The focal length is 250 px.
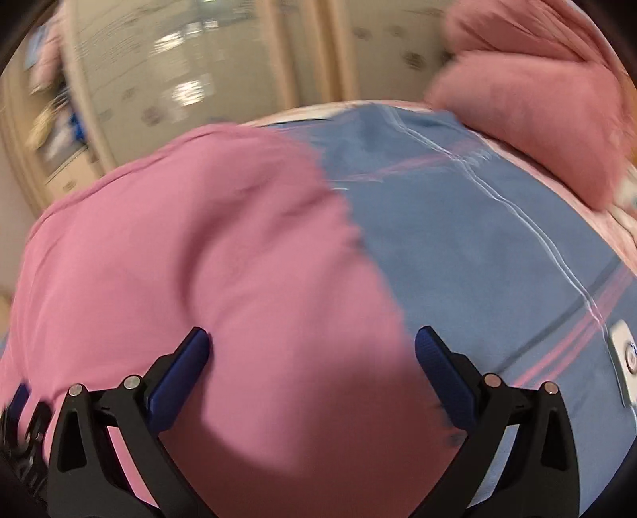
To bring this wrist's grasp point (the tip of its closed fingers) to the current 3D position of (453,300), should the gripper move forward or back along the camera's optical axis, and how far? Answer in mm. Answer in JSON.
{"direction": "forward", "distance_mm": 58}

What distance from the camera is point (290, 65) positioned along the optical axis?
0.661m

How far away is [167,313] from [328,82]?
0.942m

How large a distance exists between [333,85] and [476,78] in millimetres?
541

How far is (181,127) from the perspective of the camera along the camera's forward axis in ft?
2.348

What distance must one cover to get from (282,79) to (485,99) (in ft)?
2.133

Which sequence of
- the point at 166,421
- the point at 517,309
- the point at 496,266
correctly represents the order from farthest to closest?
the point at 496,266
the point at 517,309
the point at 166,421

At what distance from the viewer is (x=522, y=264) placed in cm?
19.2

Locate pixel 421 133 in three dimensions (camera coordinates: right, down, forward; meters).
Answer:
(0.236, -0.282, 0.458)

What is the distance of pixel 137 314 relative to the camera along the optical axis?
0.119 metres

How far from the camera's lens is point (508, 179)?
0.973 feet

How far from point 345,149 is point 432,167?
16.6 cm

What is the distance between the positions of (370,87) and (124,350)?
102.5cm

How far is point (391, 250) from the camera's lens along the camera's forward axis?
0.794ft

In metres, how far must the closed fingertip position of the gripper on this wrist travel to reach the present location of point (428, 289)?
0.124

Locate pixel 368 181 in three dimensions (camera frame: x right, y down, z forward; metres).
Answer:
(0.079, -0.117, 0.343)

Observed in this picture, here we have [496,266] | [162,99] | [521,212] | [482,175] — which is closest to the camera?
[496,266]

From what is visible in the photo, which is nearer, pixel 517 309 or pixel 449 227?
pixel 517 309

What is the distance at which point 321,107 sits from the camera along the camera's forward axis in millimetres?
709

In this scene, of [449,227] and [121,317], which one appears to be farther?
[449,227]

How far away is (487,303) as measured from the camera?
175 mm

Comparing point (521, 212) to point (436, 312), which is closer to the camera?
point (436, 312)

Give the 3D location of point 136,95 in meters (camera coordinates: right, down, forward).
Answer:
(-0.656, -0.605, 0.558)

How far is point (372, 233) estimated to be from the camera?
264mm

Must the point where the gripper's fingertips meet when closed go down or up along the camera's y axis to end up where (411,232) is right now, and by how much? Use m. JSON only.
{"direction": "up", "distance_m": 0.067}

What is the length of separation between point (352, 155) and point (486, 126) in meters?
0.402

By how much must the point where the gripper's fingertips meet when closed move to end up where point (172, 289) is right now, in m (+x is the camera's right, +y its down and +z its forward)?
(-0.087, -0.019, 0.000)
